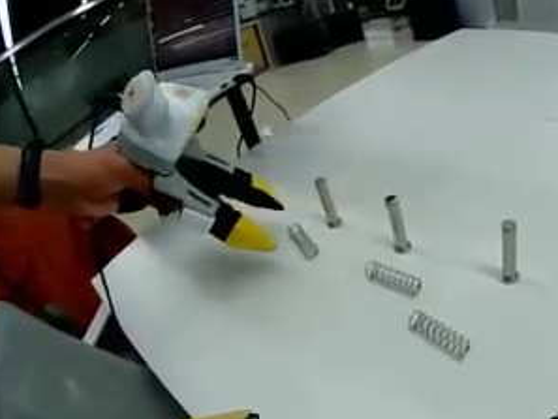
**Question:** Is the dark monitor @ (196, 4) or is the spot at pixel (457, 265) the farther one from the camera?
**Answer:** The dark monitor @ (196, 4)

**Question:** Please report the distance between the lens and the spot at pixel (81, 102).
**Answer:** 524.8cm

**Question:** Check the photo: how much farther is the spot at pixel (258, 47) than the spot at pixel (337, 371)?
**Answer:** 476.2cm

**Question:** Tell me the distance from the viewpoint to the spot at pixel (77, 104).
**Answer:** 522.9cm

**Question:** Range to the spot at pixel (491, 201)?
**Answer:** 36.7cm

